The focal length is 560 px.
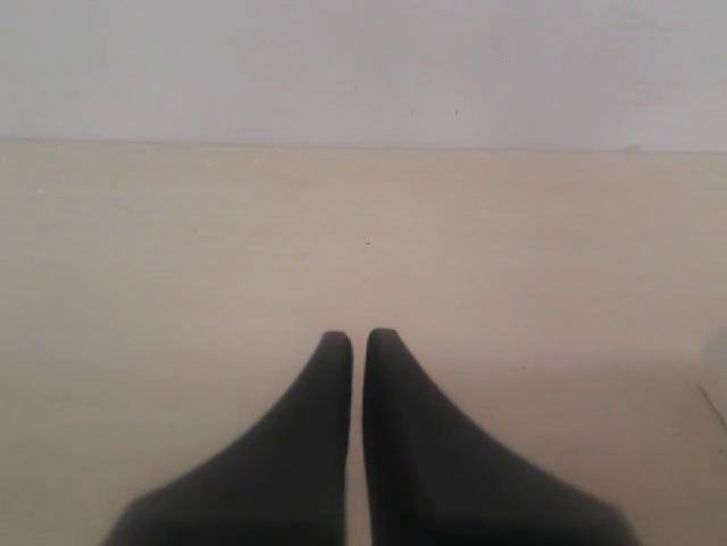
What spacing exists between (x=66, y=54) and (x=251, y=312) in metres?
0.407

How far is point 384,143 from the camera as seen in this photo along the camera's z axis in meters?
0.704

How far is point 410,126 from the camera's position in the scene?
2.267 feet

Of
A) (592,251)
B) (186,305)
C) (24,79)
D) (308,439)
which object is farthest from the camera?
(24,79)

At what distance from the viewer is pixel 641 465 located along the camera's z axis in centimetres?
32.1

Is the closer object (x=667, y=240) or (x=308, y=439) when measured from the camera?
(x=308, y=439)

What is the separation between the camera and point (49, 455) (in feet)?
1.048

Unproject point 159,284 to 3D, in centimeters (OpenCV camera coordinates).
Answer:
(-16.2, 3.0, 45.3)

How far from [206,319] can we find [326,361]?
0.339 metres

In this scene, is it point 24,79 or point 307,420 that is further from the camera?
point 24,79

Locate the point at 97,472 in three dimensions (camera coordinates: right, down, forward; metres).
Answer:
(-0.145, 0.124, 0.311)

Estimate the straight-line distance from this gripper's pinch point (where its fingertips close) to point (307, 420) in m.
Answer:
0.043

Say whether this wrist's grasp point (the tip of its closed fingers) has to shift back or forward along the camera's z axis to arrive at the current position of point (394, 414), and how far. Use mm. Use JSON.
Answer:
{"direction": "back", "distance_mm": 38}

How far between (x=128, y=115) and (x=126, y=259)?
26.3 centimetres

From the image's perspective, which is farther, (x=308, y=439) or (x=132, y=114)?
(x=132, y=114)

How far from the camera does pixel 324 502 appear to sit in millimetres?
56

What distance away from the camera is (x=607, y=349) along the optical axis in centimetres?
40.3

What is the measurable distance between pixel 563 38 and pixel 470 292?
360 millimetres

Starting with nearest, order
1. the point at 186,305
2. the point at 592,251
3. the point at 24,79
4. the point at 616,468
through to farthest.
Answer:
the point at 616,468 → the point at 186,305 → the point at 592,251 → the point at 24,79

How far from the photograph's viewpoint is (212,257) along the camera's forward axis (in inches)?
19.20

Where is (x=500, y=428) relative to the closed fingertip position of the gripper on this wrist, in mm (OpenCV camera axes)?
(83, 77, 221)

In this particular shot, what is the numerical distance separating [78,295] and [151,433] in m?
0.161

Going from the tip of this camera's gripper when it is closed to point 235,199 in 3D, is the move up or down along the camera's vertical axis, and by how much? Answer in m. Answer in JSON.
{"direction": "up", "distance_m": 0.081}

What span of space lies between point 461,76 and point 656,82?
236mm

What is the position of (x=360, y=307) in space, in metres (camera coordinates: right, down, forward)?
(0.000, 0.047, 0.434)

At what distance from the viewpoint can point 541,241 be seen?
528 mm

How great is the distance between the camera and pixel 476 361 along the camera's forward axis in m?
0.389
